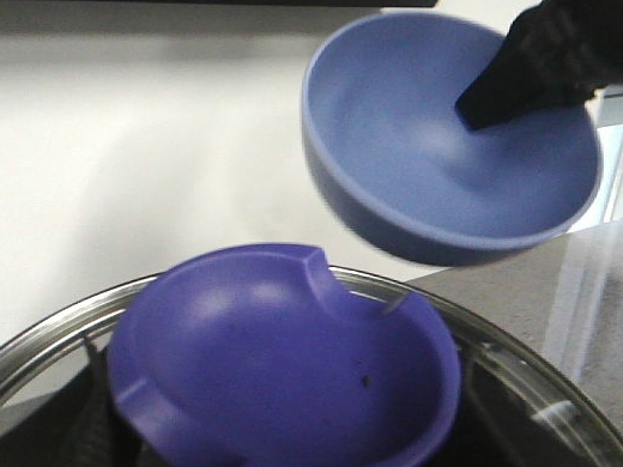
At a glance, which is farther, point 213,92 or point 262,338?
point 213,92

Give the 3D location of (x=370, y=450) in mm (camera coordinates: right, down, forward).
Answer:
(10, 36, 100)

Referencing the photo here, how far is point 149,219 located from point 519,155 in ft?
0.957

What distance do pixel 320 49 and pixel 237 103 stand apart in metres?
0.215

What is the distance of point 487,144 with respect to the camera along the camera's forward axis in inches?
13.16

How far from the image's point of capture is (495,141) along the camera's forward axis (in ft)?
1.093

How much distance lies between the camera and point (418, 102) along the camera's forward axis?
13.28 inches

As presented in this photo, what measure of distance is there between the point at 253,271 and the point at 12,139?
13.52 inches

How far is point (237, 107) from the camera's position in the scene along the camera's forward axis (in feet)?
1.611

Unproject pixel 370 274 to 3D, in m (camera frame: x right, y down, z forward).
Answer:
(0.020, 0.014, 0.203)

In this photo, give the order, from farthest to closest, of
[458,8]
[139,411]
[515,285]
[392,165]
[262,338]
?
[515,285], [458,8], [392,165], [262,338], [139,411]

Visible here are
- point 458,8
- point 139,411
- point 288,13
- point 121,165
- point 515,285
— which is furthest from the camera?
point 515,285

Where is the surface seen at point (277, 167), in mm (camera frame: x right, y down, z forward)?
(-31, -60, 533)

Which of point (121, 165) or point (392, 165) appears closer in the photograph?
point (392, 165)

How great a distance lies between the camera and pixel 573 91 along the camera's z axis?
29.3 centimetres

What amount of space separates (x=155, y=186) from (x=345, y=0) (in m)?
0.208

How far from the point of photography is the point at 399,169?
1.064 feet

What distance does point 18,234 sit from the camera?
0.426 metres

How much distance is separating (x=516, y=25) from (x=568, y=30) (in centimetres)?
2.9

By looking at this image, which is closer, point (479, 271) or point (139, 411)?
point (139, 411)

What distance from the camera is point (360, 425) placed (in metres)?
0.104

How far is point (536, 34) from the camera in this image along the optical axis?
0.285 m

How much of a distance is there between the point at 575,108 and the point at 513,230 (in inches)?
2.80
